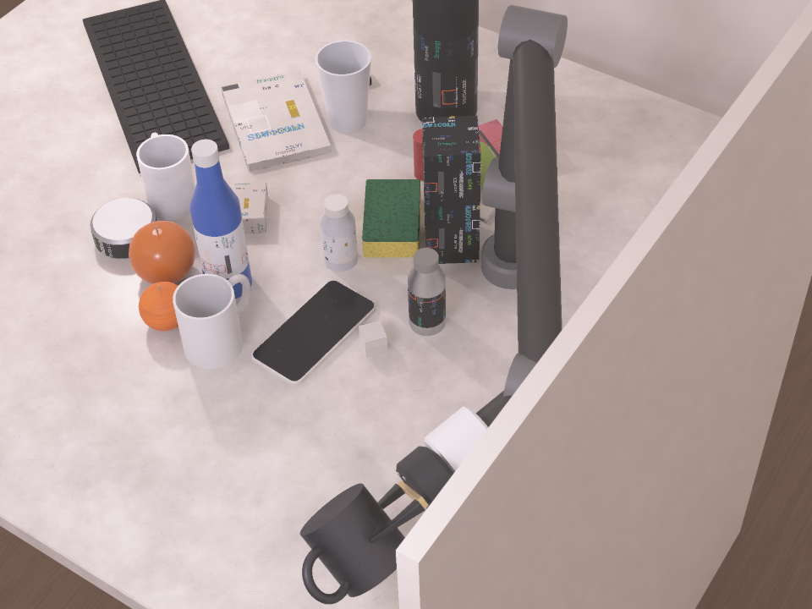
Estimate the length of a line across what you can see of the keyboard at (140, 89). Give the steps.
Real size ≈ 13.1 cm
Edge pixels: (111, 100), (195, 69)
Size in the image = √((195 - 111)² + (100 - 69)²) = 90 px
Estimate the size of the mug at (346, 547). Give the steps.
Real size ≈ 10.3 cm
Edge pixels: (303, 582), (387, 516)
Size in the image = √((387 - 303)² + (582 - 516)²) = 107 px
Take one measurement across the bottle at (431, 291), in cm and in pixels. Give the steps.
Real size ≈ 4.4 cm
Edge pixels: (408, 291), (445, 291)
Size in the image = 445 - 408 = 37 px
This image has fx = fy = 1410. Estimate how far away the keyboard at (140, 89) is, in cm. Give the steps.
Depth = focal length · real size / size in the image = 1410 · 13.1 / 90 = 205.2 cm
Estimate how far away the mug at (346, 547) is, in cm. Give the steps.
Depth = focal length · real size / size in the image = 1410 · 10.3 / 107 = 135.7 cm
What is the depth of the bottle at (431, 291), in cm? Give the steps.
Depth = focal length · real size / size in the image = 1410 · 4.4 / 37 = 167.7 cm
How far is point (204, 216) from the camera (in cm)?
167.1
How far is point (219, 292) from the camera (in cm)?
169.9
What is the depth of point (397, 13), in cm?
215.7
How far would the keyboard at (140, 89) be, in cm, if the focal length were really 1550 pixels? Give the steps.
Depth = focal length · real size / size in the image = 1550 · 13.1 / 90 = 225.6 cm
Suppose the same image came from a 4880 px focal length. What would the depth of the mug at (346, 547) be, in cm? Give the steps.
Depth = focal length · real size / size in the image = 4880 · 10.3 / 107 = 469.8 cm
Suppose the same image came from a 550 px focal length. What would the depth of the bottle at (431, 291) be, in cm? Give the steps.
Depth = focal length · real size / size in the image = 550 · 4.4 / 37 = 65.4 cm
